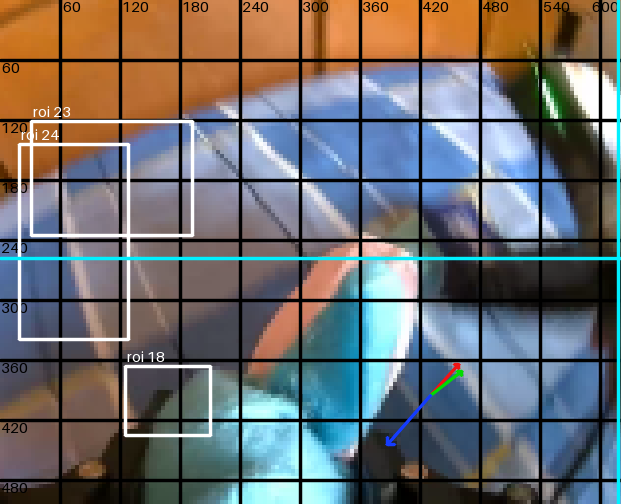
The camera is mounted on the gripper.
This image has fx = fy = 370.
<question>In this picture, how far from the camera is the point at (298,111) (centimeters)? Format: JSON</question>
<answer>{"answer_cm": 35.3}</answer>
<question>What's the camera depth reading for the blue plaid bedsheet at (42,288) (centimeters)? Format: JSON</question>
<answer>{"answer_cm": 20.6}</answer>
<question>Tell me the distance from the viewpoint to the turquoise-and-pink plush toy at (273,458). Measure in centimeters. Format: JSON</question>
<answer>{"answer_cm": 6.8}</answer>
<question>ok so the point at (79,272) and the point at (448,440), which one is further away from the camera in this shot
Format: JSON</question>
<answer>{"answer": "point at (79,272)"}</answer>
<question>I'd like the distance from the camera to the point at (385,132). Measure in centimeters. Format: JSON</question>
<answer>{"answer_cm": 33.9}</answer>
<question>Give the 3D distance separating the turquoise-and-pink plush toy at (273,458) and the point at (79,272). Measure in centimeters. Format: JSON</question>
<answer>{"answer_cm": 21.2}</answer>
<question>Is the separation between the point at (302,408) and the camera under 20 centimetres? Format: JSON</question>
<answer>{"answer": true}</answer>
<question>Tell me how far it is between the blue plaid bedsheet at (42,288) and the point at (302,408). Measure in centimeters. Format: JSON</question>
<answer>{"answer_cm": 21.8}</answer>
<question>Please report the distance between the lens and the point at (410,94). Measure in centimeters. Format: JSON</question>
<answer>{"answer_cm": 40.1}</answer>
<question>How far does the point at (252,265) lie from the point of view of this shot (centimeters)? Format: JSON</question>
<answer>{"answer_cm": 23.1}</answer>
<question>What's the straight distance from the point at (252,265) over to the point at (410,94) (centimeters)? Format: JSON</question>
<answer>{"answer_cm": 30.3}</answer>
